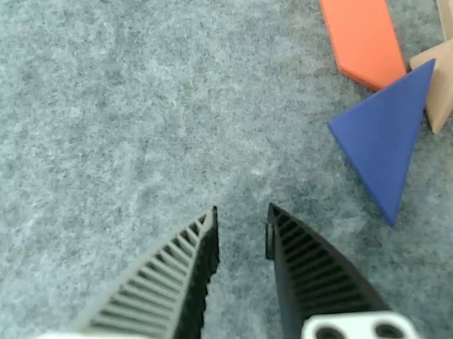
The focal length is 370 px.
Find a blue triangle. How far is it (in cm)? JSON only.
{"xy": [374, 133], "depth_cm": 14.4}
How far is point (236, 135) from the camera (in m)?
0.159
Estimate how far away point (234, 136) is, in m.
0.159
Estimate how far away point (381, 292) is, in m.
0.143
